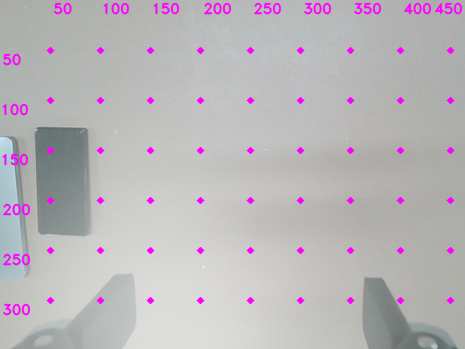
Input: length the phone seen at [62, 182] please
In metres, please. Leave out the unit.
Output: 0.156
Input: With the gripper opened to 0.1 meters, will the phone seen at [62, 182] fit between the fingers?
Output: yes
